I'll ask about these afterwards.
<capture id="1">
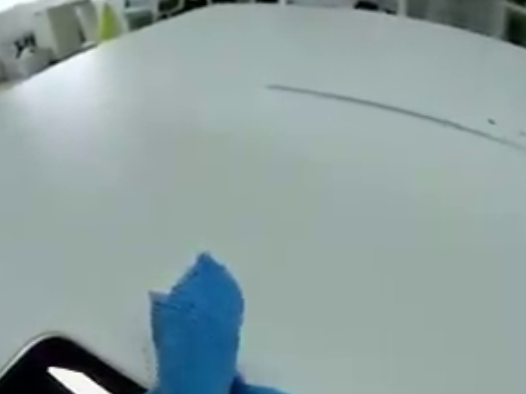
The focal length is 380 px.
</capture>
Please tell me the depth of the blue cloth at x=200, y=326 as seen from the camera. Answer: 0.112m
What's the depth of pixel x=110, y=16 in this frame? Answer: 3.249m
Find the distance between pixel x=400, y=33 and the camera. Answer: 0.637m
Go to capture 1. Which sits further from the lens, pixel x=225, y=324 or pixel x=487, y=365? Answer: Pixel x=487, y=365
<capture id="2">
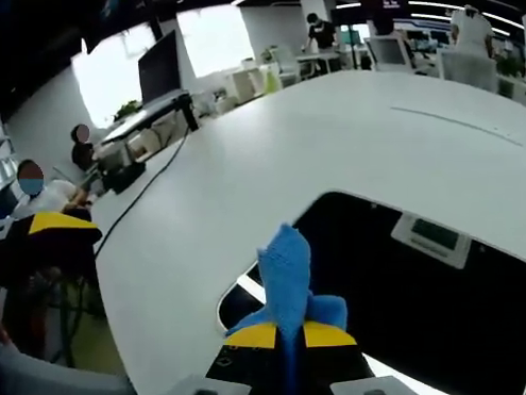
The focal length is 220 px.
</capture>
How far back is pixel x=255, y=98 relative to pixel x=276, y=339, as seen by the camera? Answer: 4.137m
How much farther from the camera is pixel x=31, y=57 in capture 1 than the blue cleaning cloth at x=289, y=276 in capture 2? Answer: 3.436m
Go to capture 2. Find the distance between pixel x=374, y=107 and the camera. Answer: 0.408m
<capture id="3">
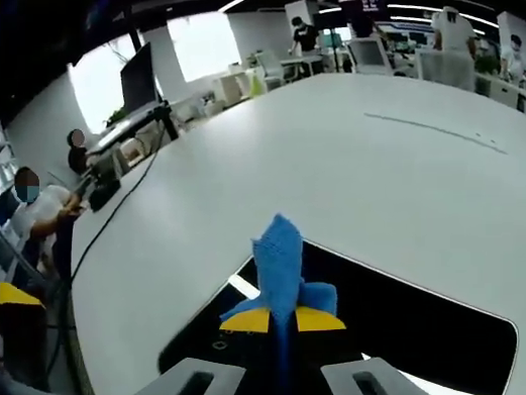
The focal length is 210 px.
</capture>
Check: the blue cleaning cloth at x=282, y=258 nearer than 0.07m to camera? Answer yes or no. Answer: No
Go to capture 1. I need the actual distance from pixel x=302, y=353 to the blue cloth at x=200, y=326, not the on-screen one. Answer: 0.059m
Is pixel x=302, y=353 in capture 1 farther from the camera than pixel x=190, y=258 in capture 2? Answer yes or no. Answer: No
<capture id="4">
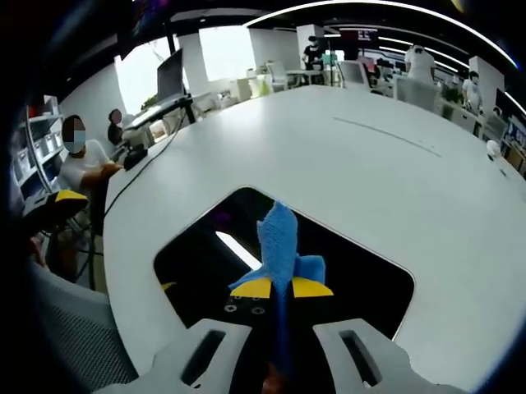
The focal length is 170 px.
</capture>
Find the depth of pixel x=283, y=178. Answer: 0.234m
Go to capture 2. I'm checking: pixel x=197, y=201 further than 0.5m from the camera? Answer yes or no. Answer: No
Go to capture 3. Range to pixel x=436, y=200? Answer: 0.161m
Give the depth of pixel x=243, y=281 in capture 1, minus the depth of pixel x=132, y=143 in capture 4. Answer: -1.391m
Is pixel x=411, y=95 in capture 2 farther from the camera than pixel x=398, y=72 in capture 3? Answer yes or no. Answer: No
